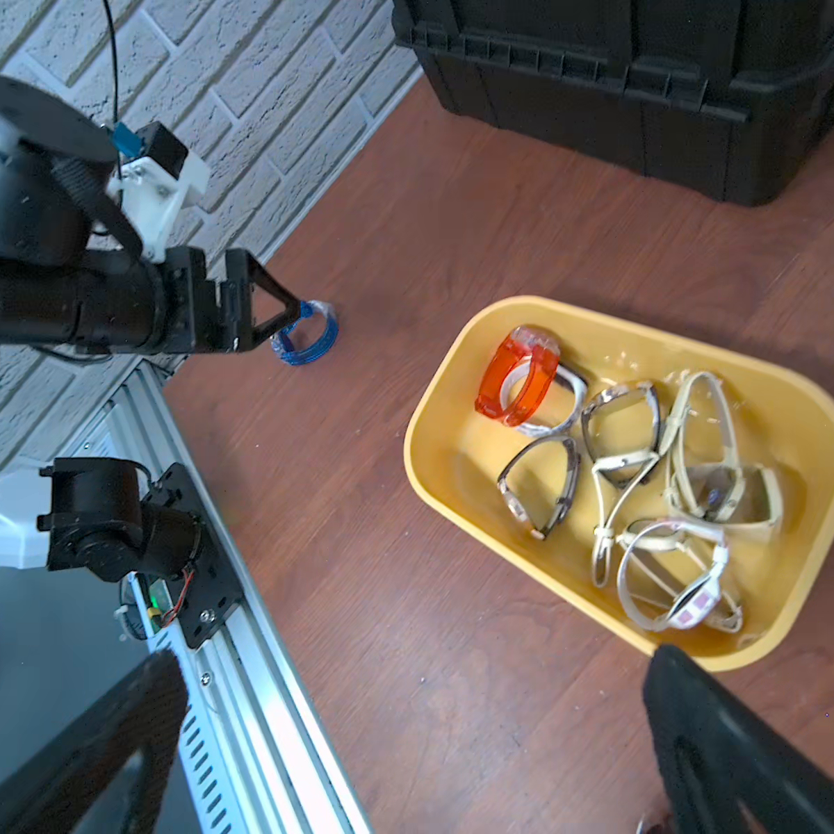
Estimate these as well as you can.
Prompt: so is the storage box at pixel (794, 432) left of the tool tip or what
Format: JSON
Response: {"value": false}

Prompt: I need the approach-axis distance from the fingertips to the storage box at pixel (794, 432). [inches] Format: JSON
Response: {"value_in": 7.0}

